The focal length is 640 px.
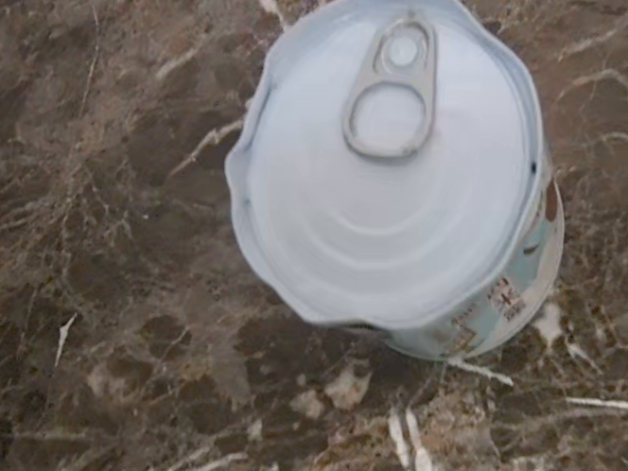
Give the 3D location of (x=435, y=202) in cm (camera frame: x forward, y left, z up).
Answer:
(14.6, -2.8, 0.7)

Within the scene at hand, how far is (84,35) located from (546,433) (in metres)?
0.22

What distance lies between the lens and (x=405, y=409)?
194mm

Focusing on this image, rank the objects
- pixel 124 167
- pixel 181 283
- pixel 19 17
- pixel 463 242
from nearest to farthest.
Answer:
pixel 463 242 < pixel 181 283 < pixel 124 167 < pixel 19 17

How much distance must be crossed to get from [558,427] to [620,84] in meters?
0.10

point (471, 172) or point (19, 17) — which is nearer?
point (471, 172)

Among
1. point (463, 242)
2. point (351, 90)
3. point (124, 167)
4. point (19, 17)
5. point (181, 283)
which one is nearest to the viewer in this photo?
point (463, 242)

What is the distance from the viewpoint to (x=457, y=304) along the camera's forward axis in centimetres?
13.8

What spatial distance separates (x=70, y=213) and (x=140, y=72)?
0.180 feet

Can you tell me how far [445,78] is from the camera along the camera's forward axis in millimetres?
152

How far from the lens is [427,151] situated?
15.0 centimetres

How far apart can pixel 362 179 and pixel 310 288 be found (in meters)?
0.03

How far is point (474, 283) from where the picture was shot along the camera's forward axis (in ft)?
0.45

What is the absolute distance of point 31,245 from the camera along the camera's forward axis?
0.27 metres

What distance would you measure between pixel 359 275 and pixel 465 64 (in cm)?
5.2

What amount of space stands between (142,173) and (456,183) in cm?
14.5

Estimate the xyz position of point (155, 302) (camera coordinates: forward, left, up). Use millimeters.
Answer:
(243, 52, -24)

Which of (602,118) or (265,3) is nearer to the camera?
(602,118)

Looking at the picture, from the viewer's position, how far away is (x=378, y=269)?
0.15 metres

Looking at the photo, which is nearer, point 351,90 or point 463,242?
point 463,242

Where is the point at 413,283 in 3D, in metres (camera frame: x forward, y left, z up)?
(0.144, -0.023, -0.010)

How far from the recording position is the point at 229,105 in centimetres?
24.9

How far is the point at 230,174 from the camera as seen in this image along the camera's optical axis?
0.17 meters
